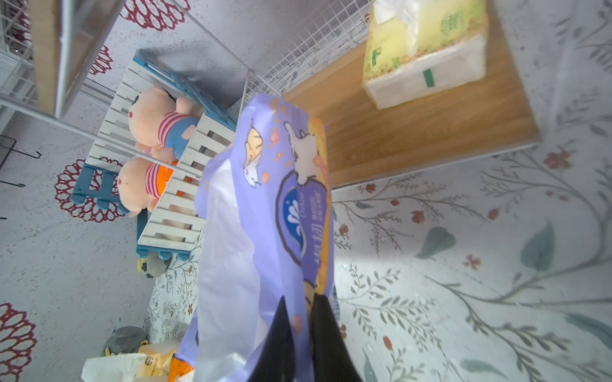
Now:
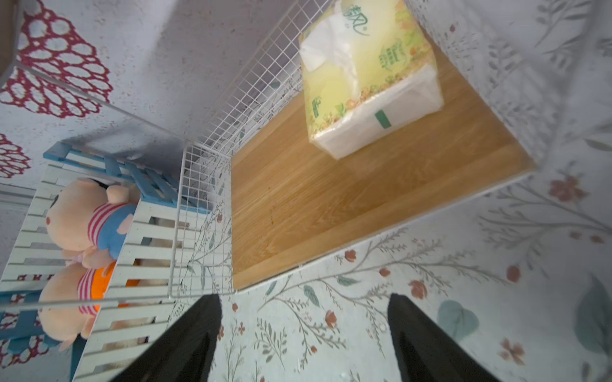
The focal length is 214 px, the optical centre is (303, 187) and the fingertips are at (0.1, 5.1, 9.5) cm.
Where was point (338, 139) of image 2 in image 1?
[386, 89]
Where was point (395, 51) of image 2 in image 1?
[456, 18]
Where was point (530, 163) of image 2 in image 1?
[537, 135]
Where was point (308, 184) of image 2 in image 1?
[349, 127]
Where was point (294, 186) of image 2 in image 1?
[336, 126]
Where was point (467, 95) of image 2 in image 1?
[508, 71]
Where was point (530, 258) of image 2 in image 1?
[510, 205]
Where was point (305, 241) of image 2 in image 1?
[336, 171]
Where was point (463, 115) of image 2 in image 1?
[498, 88]
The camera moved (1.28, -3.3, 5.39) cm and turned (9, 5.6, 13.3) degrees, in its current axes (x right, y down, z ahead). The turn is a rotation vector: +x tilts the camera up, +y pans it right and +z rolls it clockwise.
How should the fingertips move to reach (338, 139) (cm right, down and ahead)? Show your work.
In image 1: (386, 89)
Lens distortion: small, but non-square pixels can throw off triangulation
Depth by eye: about 17.5 cm
Right of the camera: about 2.8 cm
Down from the camera: about -3.6 cm
From the fingertips = (right, down, depth) - fingertips = (2.8, -3.6, 17.5) - (0.1, 5.1, 9.5) = (2.7, -8.7, 8.0) cm
Would the fingertips close on that exact spot? no
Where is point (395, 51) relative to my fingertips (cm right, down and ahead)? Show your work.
In image 1: (456, 18)
Lens distortion: small, but non-square pixels can throw off triangulation
Depth by eye: about 14.1 cm
Right of the camera: about 6.1 cm
Down from the camera: about -8.4 cm
From the fingertips = (right, down, depth) - fingertips = (6.1, -8.4, 14.1) - (0.1, 5.1, 9.5) = (6.0, -13.5, 4.6) cm
Would the fingertips close on that exact spot? no
